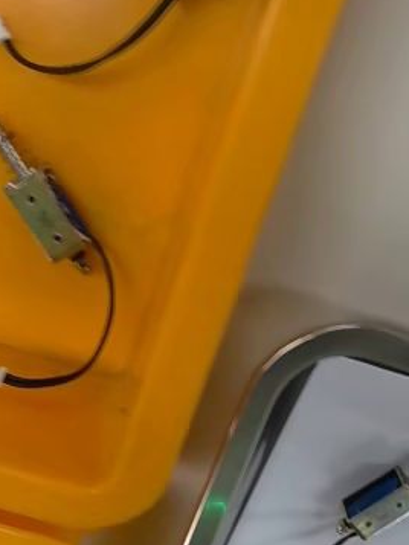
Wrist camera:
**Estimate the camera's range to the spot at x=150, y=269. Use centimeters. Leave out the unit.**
22.7

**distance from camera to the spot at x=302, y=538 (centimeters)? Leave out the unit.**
25.9

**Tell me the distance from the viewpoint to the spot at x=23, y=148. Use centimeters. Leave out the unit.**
21.5

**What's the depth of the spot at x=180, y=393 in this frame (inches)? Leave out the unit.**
6.6

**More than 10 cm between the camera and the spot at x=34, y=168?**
Yes.

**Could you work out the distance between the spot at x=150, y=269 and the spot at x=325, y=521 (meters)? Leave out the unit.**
0.137

